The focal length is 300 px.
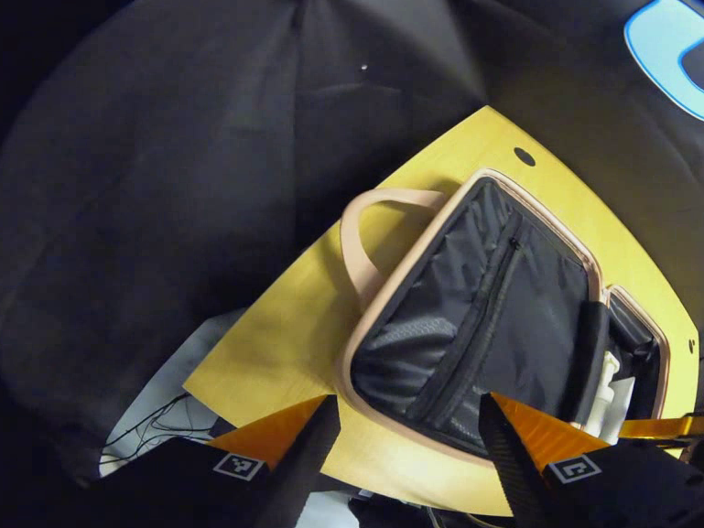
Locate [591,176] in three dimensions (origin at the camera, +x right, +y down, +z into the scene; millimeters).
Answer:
(531, -241, 485)

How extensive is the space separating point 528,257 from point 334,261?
0.707 ft

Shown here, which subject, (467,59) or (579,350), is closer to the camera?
(579,350)

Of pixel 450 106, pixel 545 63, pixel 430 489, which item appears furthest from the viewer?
pixel 450 106

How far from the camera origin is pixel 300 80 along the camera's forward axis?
17.03 inches

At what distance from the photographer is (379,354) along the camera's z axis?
208 mm

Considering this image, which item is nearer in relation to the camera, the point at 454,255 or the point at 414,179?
the point at 454,255

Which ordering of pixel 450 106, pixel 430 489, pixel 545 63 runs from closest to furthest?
1. pixel 430 489
2. pixel 545 63
3. pixel 450 106

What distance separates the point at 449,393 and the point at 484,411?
9.3cm

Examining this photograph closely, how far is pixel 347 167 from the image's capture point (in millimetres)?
706

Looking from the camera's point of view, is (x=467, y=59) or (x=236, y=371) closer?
(x=236, y=371)

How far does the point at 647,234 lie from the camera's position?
0.449 m

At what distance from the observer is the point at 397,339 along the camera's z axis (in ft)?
0.705

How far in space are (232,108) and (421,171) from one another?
34.7cm

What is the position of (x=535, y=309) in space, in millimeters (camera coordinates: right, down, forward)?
(188, 55, 264)

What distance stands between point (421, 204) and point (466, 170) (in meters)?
0.188

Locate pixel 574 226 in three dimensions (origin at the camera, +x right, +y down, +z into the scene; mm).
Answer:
(411, -85, 440)

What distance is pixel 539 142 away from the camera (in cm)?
53.0

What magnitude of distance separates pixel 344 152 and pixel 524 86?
0.442m

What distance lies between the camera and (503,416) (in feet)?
0.326

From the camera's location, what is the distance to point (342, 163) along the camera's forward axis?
0.683 metres

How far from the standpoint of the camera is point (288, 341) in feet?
0.805

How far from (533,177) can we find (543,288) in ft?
1.060
